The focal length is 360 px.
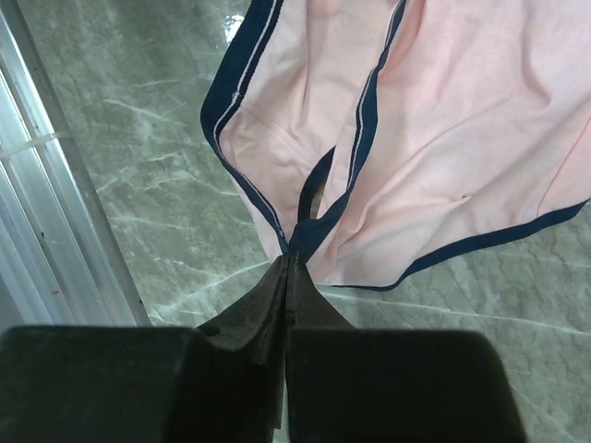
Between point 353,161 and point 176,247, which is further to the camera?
point 176,247

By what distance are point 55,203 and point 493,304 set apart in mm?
282

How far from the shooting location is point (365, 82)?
18.1 centimetres

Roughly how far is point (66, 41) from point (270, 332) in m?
0.225

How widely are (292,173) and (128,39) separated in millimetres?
119

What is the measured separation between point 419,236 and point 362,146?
5.9 centimetres

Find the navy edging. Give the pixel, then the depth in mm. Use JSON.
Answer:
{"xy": [311, 234], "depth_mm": 164}

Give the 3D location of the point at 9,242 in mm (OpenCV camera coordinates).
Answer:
(-204, 16, 250)

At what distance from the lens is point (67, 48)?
0.685 ft

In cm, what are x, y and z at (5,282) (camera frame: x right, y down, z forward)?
(-21.5, 4.6, 26.0)

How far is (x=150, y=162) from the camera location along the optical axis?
8.64 inches

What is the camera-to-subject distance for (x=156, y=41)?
20.0 centimetres

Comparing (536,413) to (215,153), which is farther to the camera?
(536,413)

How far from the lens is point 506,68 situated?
0.164 metres

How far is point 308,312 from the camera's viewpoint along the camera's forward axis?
0.087m

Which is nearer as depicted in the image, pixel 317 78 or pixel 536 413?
pixel 317 78

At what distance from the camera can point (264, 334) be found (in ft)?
0.240

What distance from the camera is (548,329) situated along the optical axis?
20.8 cm
